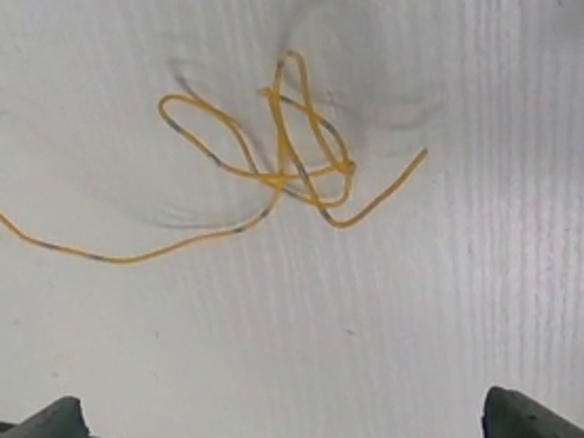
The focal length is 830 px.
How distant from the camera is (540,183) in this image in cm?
21.0

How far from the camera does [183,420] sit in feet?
1.062

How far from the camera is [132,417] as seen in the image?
33.5 centimetres

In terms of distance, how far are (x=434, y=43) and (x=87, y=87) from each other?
9.7 centimetres

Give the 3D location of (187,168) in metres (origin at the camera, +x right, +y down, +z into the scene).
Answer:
(-0.030, -0.014, 0.240)

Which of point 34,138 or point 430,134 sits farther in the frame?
point 34,138

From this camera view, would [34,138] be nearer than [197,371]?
Yes

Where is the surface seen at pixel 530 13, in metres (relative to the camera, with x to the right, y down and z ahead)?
(0.052, -0.044, 0.184)

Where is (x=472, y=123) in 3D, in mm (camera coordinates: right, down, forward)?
(44, -23, 205)

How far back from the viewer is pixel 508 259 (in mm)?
227

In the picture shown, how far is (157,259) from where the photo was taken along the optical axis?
0.878ft

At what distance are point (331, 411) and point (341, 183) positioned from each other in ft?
0.338

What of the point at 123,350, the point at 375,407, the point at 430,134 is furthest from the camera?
the point at 123,350

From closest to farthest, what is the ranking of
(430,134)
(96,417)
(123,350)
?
(430,134), (123,350), (96,417)

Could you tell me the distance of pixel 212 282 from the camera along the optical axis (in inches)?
10.51

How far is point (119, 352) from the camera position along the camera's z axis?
30.7 cm

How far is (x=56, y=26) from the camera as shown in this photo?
222 millimetres

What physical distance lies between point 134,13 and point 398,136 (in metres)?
0.073

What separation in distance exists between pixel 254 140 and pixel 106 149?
0.047 metres

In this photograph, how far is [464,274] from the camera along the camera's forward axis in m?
0.235

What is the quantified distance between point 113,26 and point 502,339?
142mm

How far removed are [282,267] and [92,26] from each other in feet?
0.288
